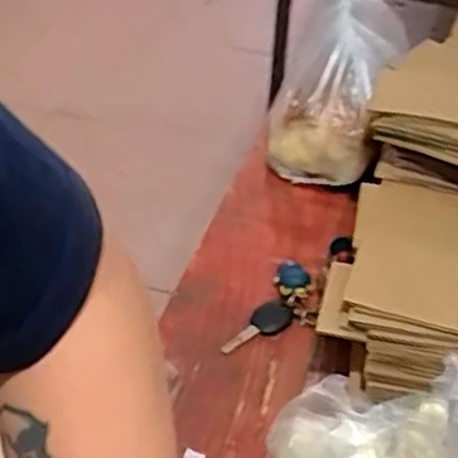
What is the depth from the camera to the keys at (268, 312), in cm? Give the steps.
Edges: (294, 260), (229, 354)
Actual size across the view ≈ 9.7 cm
Apparent size = √((294 − 229)² + (354 − 260)²) = 114 px
Focal length ≈ 790 px
Depth = focal length × actual size / apparent size = 790 × 9.7 / 114 = 67.2 cm
